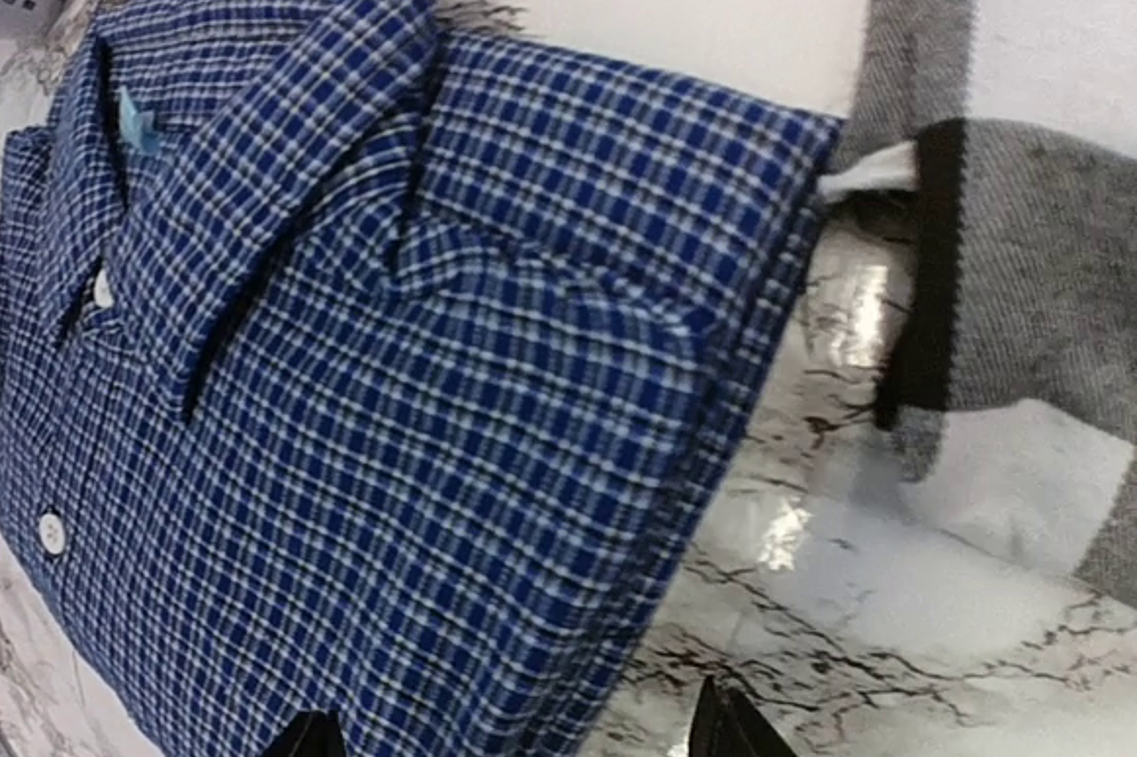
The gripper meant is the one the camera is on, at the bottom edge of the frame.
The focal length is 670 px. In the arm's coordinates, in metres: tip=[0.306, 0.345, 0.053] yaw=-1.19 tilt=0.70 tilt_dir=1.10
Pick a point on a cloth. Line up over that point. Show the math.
Cloth: pixel (1000, 61)
Going straight down, the gripper lands at: (530, 721)
Offset right in the image: about 0.074 m
Offset up in the image: about 0.091 m
Image right, in the arm's axes = (cos(yaw), sin(yaw)) = (cos(-1.19), sin(-1.19)) = (0.372, -0.928)
Image up, in the arm's axes = (-sin(yaw), cos(yaw)) = (0.928, 0.372)
Move = offset right * image right + offset up * image up = 0.074 * (0.372, -0.928) + 0.091 * (0.928, 0.372) = (0.112, -0.035) m
Goal = tip + move = (0.306, 0.345) + (0.112, -0.035) = (0.418, 0.310) m
Length of the move = sqrt(0.112^2 + (-0.035)^2) = 0.117 m
Lined up already (within 0.02 m)? 0.117 >= 0.02, so no
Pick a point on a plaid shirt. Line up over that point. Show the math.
Plaid shirt: pixel (361, 403)
Going straight down, the gripper lands at: (530, 721)
Offset right in the image: about -0.035 m
Offset up in the image: about 0.054 m
Image right, in the arm's axes = (cos(yaw), sin(yaw)) = (cos(-1.19), sin(-1.19)) = (0.372, -0.928)
Image up, in the arm's axes = (-sin(yaw), cos(yaw)) = (0.928, 0.372)
Move = offset right * image right + offset up * image up = -0.035 * (0.372, -0.928) + 0.054 * (0.928, 0.372) = (0.037, 0.053) m
Goal = tip + move = (0.306, 0.345) + (0.037, 0.053) = (0.343, 0.398) m
Length of the move = sqrt(0.037^2 + 0.053^2) = 0.065 m
Lined up already (within 0.02 m)? 0.065 >= 0.02, so no
